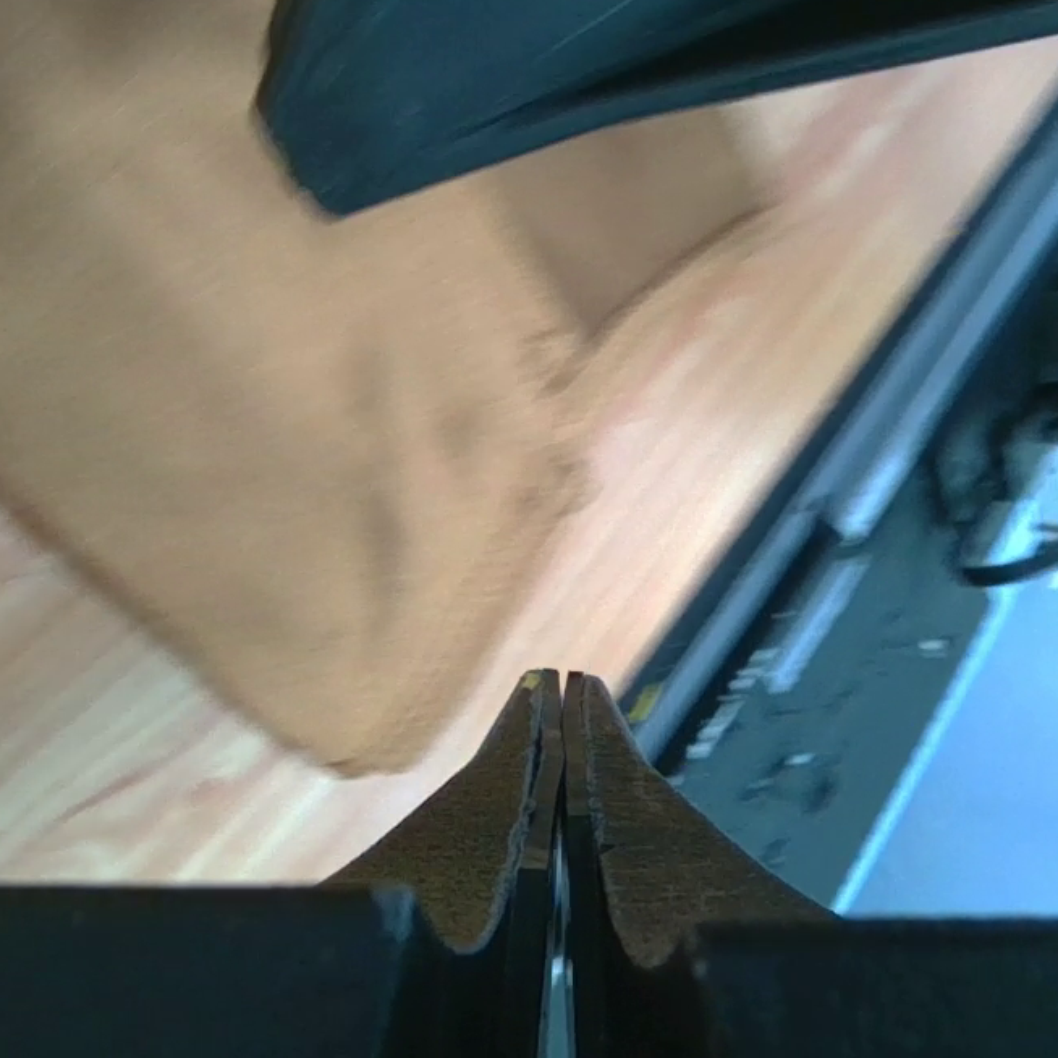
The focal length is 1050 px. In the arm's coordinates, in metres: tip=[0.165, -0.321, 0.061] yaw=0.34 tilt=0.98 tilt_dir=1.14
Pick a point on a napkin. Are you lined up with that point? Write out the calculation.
Napkin: pixel (246, 390)
Spot straight below the gripper: (323, 617)
Gap right in the picture ≈ -0.013 m
Gap up in the picture ≈ 0.042 m
Picture right, in the arm's axes = (cos(yaw), sin(yaw)) = (cos(0.34), sin(0.34)) = (0.943, 0.333)
Picture up, in the arm's axes = (-sin(yaw), cos(yaw)) = (-0.333, 0.943)
Move = gap right × picture right + gap up × picture up = -0.013 × (0.943, 0.333) + 0.042 × (-0.333, 0.943) = (-0.026, 0.035) m
Goal = tip + move = (0.165, -0.321) + (-0.026, 0.035) = (0.139, -0.286) m
Distance to move = √((-0.026)² + 0.035²) = 0.044 m
Lined up (within 0.02 m)? 0.044 ≥ 0.02, so no
